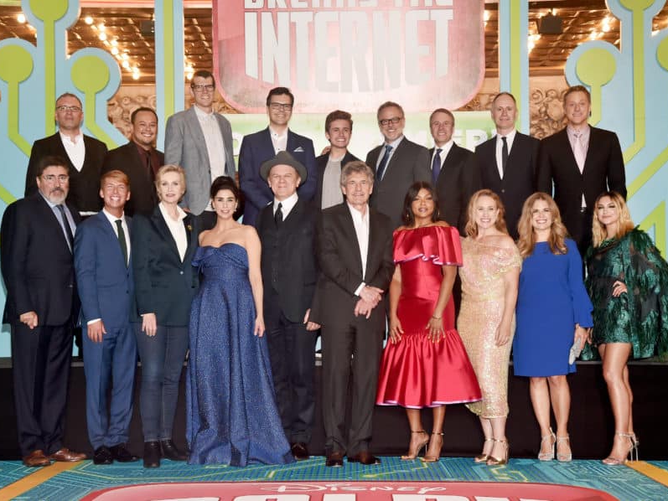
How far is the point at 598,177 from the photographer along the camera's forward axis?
5423mm

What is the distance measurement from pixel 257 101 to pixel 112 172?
82.6 inches

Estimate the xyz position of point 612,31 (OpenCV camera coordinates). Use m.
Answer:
(4.02, -3.17, 11.26)

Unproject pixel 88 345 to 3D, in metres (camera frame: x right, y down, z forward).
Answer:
(-1.49, 0.58, 4.71)

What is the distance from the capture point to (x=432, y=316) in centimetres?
467

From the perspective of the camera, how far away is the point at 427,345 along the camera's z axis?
467 centimetres

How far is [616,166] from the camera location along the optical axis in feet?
17.8

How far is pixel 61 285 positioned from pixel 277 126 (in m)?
1.77

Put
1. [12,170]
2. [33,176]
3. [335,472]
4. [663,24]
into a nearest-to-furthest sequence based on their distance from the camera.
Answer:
[335,472] → [33,176] → [12,170] → [663,24]

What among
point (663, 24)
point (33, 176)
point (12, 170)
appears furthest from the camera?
point (663, 24)

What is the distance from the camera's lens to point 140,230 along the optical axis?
4.69 metres

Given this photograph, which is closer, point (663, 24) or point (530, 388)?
point (530, 388)

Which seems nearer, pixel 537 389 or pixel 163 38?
pixel 537 389

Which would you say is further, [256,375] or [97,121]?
[97,121]

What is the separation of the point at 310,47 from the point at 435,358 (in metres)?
3.22

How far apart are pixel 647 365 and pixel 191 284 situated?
294cm

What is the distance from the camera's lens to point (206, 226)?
17.0 ft

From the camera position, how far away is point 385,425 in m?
4.98

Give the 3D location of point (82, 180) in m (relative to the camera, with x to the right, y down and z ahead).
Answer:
(-1.76, -0.49, 5.42)

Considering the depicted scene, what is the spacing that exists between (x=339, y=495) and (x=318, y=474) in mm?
600

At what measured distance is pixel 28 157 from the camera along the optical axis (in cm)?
639

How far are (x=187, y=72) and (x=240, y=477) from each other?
8347mm

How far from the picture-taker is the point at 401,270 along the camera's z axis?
477 centimetres
